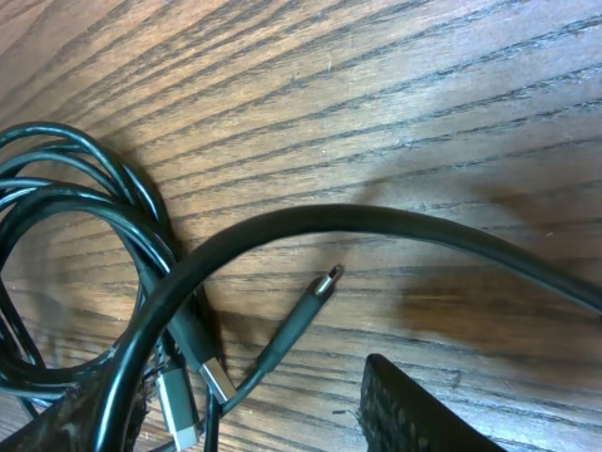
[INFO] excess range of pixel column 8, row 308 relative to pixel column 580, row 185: 3 inches.
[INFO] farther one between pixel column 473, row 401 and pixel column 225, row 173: Pixel column 225, row 173.
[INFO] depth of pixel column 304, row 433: 5 inches.
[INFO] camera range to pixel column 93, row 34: 6 inches.
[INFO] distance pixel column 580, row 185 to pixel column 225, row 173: 4 inches.
